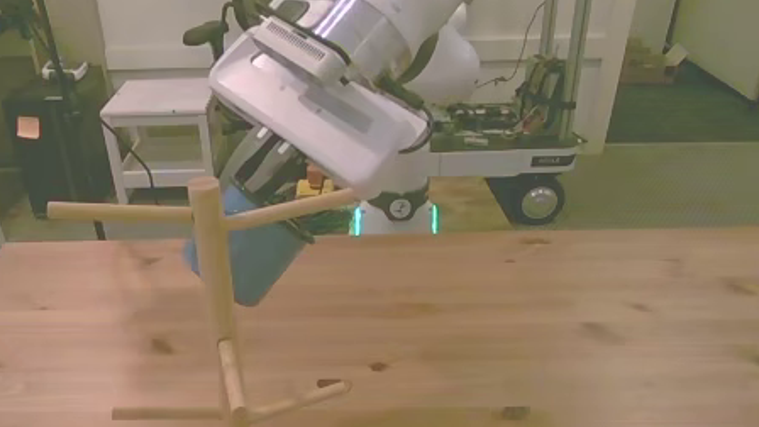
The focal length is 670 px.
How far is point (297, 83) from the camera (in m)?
0.581
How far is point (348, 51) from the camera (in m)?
0.547
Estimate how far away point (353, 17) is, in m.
0.549
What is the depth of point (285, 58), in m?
0.594
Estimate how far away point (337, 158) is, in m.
0.540
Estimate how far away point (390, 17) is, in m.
0.549
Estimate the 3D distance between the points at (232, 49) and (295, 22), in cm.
6.7
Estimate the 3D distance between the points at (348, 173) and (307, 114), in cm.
7.0
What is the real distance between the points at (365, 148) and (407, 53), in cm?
10.4
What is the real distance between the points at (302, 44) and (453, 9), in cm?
13.5
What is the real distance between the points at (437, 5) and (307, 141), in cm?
16.1
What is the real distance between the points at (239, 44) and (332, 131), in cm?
13.7
